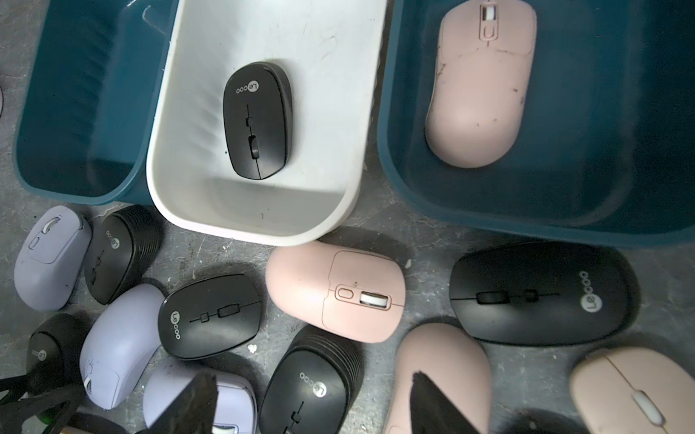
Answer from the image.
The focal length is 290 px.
Check if the point at (169,292) is closer to camera than the point at (426,399).
Answer:
no
Check if the point at (380,246) is closer to camera than the point at (107,42).
Answer:
yes
Check if the point at (134,121) is closer to camera than the point at (627,134).
Answer:
no
Camera-to-point at (504,37) range? [mm]
Answer:
approx. 193 mm
Could you tell me how far apart the point at (169,292) and the point at (134,121) really are? [mm]
Answer:
approx. 177 mm
